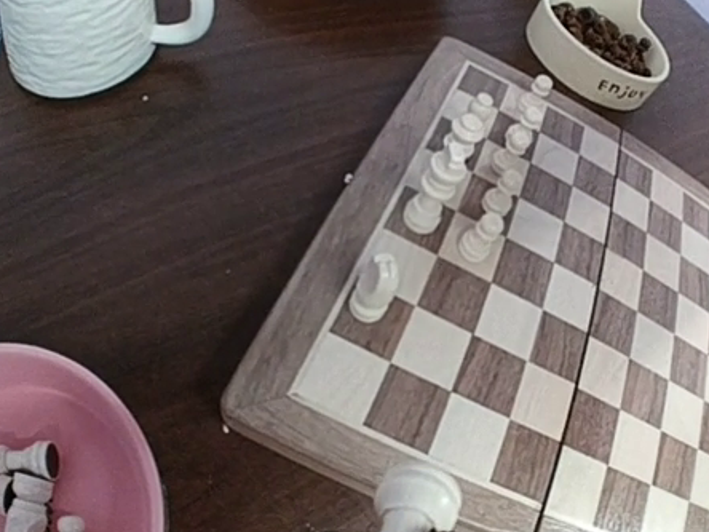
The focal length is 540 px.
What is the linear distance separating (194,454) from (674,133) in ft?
1.468

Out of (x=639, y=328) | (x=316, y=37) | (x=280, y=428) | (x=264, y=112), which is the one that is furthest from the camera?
(x=316, y=37)

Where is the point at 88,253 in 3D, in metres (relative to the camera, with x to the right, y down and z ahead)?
(-0.133, -0.007, 0.247)

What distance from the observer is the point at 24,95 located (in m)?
0.283

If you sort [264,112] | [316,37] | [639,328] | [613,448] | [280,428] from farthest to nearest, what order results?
[316,37] > [264,112] > [639,328] > [613,448] > [280,428]

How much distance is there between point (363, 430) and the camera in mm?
211

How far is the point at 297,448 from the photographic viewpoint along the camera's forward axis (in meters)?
0.203

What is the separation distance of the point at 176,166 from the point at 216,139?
29 mm

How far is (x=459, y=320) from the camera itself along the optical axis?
245 mm

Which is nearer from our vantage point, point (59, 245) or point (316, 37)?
point (59, 245)

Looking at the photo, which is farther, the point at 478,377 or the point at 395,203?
the point at 395,203

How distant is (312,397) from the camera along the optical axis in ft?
0.701

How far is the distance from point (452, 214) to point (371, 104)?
0.106 meters

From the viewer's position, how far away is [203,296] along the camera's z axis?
250mm

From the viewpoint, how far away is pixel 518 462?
0.711ft

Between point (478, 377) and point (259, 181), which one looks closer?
point (478, 377)

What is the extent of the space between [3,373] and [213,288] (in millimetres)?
107

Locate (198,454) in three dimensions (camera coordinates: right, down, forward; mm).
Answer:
(-68, 81, 216)

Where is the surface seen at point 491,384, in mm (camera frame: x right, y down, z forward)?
(61, 53, 232)

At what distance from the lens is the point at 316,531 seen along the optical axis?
0.210 meters

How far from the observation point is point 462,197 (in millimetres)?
280

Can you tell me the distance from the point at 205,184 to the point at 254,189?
0.027 m

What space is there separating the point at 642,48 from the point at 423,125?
272 mm
